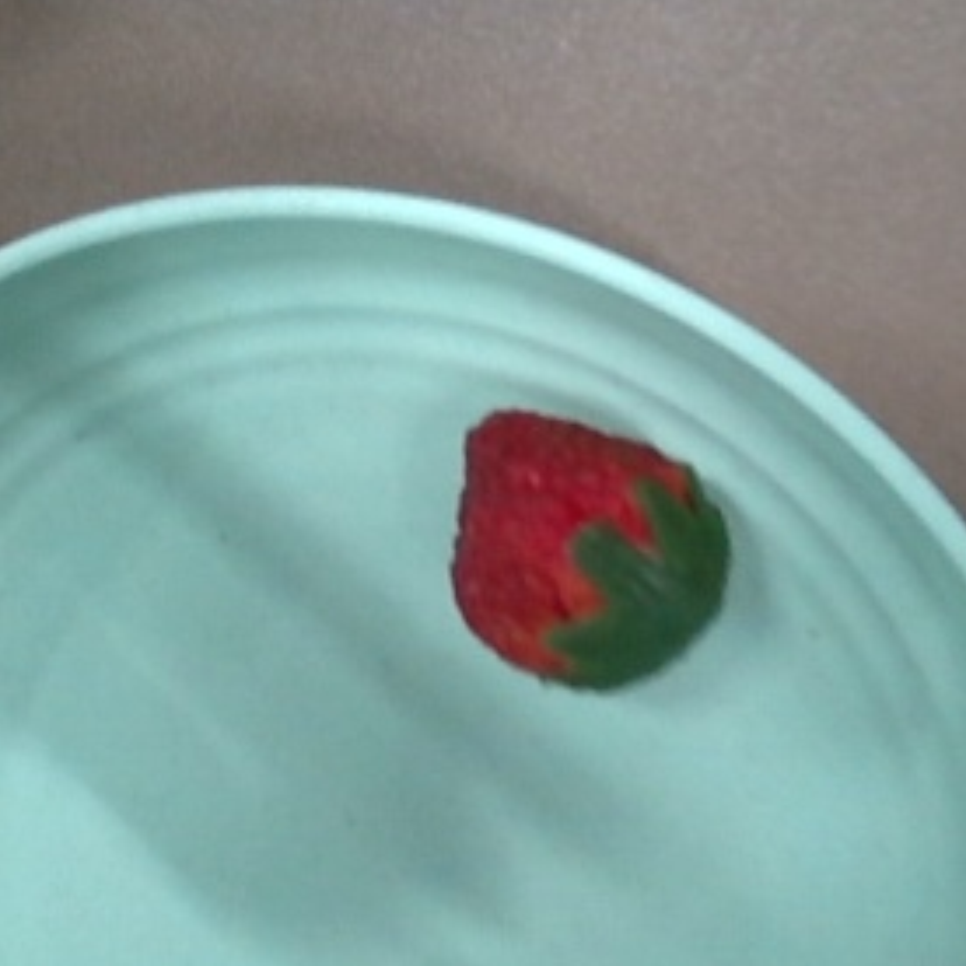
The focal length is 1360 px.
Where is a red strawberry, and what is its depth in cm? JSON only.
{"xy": [593, 544], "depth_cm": 15.1}
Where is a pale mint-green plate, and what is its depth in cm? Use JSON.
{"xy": [89, 719], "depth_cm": 20.2}
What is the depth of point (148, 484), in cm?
18.8
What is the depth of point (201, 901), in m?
0.206
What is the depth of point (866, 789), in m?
0.177
